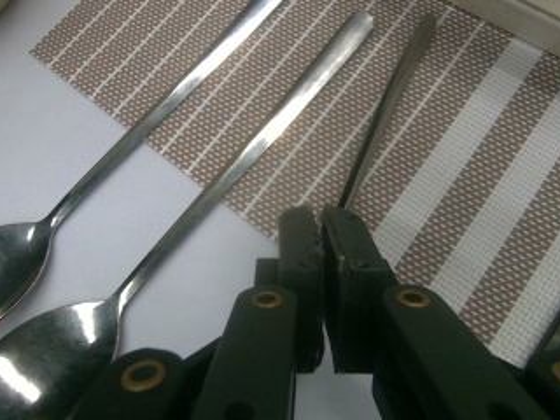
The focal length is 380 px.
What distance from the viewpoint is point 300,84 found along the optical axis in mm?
137

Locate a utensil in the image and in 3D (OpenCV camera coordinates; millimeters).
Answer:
(387,109), at (37, -35, 132)

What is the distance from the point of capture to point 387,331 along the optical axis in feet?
0.210

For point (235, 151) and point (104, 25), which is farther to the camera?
point (104, 25)

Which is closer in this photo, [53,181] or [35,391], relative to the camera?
[35,391]

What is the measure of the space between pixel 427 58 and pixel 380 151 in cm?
4.0

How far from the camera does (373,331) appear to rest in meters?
0.072

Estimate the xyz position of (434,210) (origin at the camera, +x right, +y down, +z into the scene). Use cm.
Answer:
(5.0, 0.0, 12.1)

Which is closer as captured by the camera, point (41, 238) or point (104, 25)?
point (41, 238)

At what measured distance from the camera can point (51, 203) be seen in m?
0.135

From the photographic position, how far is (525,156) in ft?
0.405

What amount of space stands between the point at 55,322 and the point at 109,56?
0.330 ft

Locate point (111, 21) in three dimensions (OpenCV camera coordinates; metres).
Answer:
(-0.069, -0.077, 0.154)

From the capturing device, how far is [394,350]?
61mm

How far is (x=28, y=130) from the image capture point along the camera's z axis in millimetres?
144

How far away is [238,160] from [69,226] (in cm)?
6.3

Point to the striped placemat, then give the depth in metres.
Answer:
[515,165], 0.123 metres

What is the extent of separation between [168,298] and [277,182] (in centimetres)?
5.2

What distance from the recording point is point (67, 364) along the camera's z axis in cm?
11.4
